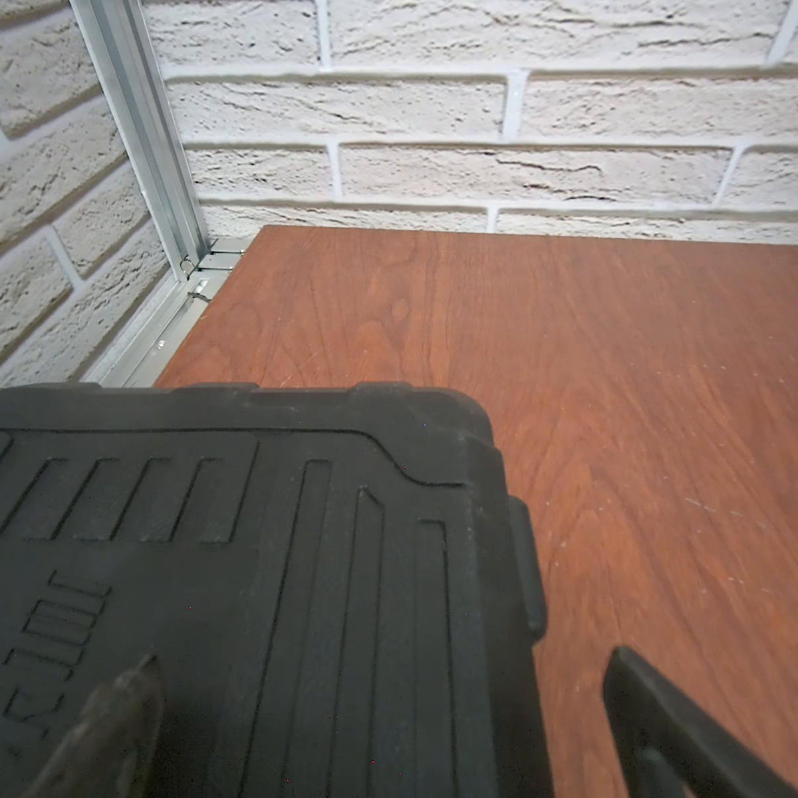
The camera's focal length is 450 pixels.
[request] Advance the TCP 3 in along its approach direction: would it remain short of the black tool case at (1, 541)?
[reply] Nope.
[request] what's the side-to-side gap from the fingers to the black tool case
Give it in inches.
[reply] Left 4 in.
